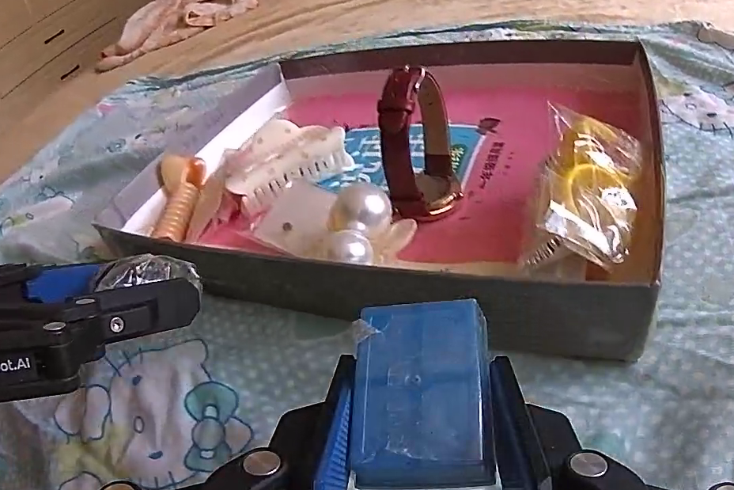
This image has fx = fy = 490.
Input: What's the grasp width for the small blue box at (421,386)? No need to be exact.
Output: around 3 centimetres
Input: Please identify which of the shallow box at (500,89) and the small blue box at (421,386) is nearest the camera.
Output: the small blue box
Input: Give an estimate of the distance between the shallow box at (500,89) and the small blue box at (421,386). No need to be exact.
Output: around 28 centimetres
